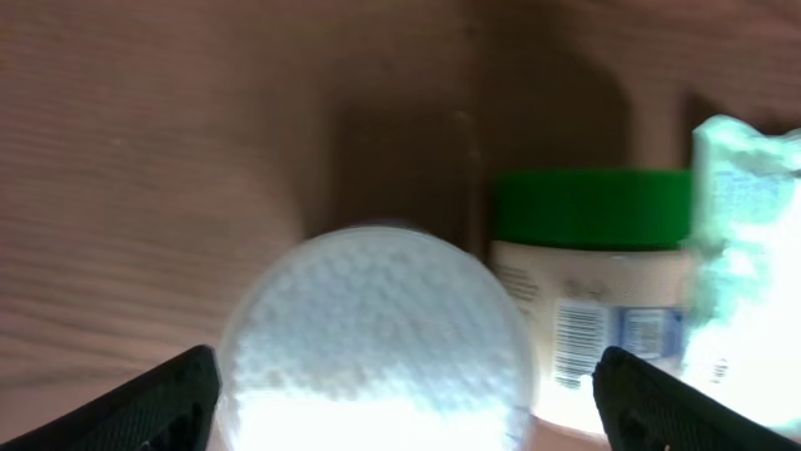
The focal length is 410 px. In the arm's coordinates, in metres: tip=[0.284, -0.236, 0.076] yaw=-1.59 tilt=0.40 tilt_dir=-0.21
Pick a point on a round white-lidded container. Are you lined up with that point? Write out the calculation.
Round white-lidded container: pixel (377, 355)
Where the gripper would land: (399, 370)
Offset right in the image ~ -0.005 m
Offset up in the image ~ 0.004 m
Image right, in the arm's axes = (cos(yaw), sin(yaw)) = (cos(-1.59), sin(-1.59)) = (-0.019, -1.000)
Image up, in the arm's axes = (-sin(yaw), cos(yaw)) = (1.000, -0.019)
Move = offset right * image right + offset up * image up = -0.005 * (-0.019, -1.000) + 0.004 * (1.000, -0.019) = (0.004, 0.005) m
Target = tip + move = (0.284, -0.236) + (0.004, 0.005) = (0.288, -0.231) m
Length of the move = sqrt(0.004**2 + 0.005**2) = 0.006 m
Lined up (within 0.02 m)? 0.006 < 0.02, so yes
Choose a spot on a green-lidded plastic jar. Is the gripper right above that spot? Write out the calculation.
Green-lidded plastic jar: pixel (593, 264)
Where the gripper would land: (399, 370)
Offset right in the image ~ 0.058 m
Offset up in the image ~ 0.022 m
Image right, in the arm's axes = (cos(yaw), sin(yaw)) = (cos(-1.59), sin(-1.59)) = (-0.019, -1.000)
Image up, in the arm's axes = (-sin(yaw), cos(yaw)) = (1.000, -0.019)
Move = offset right * image right + offset up * image up = 0.058 * (-0.019, -1.000) + 0.022 * (1.000, -0.019) = (0.021, -0.058) m
Target = tip + move = (0.284, -0.236) + (0.021, -0.058) = (0.305, -0.294) m
Length of the move = sqrt(0.021**2 + (-0.058)**2) = 0.062 m
Lined up (within 0.02 m)? 0.062 >= 0.02, so no
